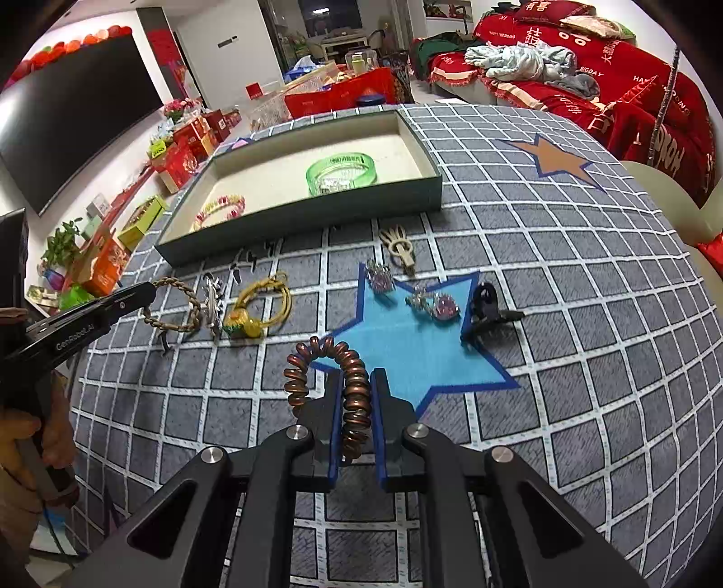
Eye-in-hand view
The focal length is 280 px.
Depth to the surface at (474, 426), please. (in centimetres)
approximately 13 cm

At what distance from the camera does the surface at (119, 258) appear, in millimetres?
approximately 1176 mm

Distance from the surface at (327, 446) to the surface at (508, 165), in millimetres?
approximately 334 mm

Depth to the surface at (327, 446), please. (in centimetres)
approximately 7 cm

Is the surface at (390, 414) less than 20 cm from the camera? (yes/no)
yes

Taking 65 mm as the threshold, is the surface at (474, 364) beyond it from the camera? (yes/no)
yes

